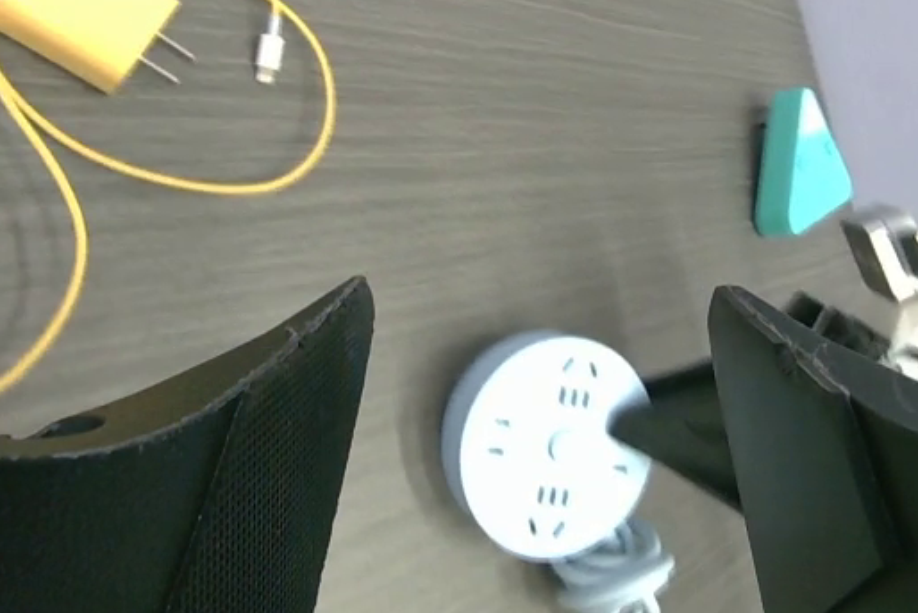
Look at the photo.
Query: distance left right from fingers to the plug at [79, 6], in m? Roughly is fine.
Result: Centering the tool tip on the plug at [79, 6] calls for a sideways translation of 0.16m to the left.
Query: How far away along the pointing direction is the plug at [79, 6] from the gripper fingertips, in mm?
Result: The fingertips would draw even with the plug at [79, 6] after a forward move of 126mm.
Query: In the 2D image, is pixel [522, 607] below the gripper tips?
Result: Yes.
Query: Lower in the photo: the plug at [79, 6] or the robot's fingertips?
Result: The robot's fingertips are lower in the photo.
